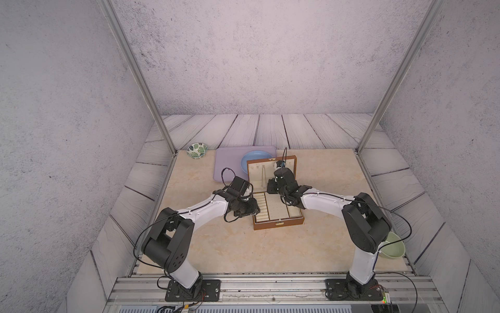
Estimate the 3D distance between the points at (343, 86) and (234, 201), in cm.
76.9
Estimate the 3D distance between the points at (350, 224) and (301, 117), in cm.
71.6
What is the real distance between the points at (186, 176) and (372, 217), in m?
0.92
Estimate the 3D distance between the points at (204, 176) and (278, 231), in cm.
50.2
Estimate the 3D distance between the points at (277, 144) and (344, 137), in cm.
40.3
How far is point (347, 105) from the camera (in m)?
1.04
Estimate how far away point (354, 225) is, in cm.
49.4
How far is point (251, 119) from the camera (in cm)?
110.0
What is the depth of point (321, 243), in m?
0.87
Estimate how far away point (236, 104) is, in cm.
103.8
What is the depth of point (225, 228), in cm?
91.1
